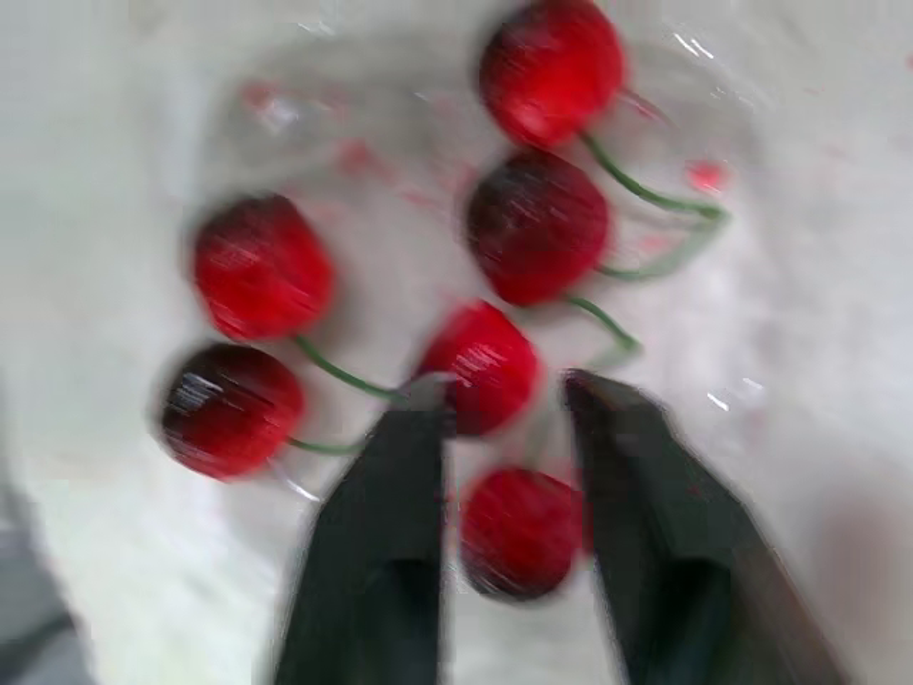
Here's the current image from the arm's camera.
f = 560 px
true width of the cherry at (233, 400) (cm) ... 3
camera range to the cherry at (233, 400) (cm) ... 12
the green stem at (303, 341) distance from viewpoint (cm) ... 13
